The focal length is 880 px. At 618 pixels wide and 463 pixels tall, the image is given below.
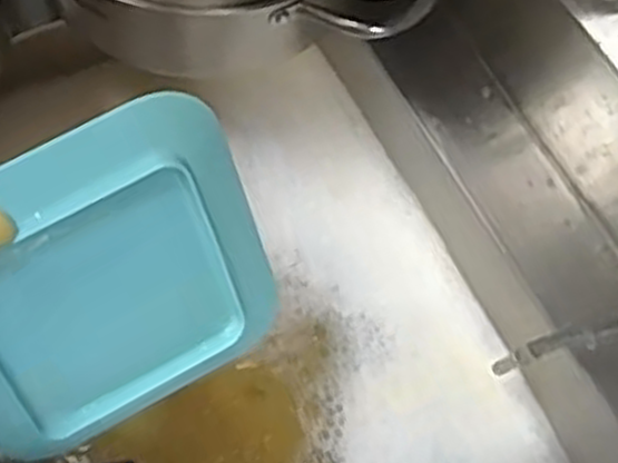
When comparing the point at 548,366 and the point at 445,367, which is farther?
the point at 445,367

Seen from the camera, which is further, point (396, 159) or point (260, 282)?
point (396, 159)

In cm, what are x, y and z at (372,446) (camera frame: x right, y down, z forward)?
(4.5, 16.3, 69.5)

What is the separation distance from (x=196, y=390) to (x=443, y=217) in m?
0.247

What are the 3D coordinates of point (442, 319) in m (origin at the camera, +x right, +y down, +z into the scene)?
(0.103, 0.069, 0.728)

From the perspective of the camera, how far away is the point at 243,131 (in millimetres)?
776

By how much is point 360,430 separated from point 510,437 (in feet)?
0.378

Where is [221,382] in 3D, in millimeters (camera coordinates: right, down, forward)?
(-70, 119, 695)

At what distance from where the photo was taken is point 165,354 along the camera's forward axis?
1.829 ft

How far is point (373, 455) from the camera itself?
0.693 metres

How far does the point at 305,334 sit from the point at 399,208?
13.6 centimetres

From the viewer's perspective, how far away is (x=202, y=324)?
55.8 centimetres

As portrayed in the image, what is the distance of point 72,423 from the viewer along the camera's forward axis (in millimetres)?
548

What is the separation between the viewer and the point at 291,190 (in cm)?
77.0

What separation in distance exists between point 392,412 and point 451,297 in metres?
0.104

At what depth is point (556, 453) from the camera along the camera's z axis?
2.376 ft

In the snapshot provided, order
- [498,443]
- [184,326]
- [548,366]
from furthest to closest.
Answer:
[498,443], [548,366], [184,326]

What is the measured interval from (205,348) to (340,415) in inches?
6.66

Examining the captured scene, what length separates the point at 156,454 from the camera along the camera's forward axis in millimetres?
672

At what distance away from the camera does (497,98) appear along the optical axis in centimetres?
71.0

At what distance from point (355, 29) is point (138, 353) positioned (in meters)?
0.262

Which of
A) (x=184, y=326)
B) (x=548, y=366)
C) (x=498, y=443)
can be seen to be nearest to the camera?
(x=184, y=326)

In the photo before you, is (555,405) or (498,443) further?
(498,443)
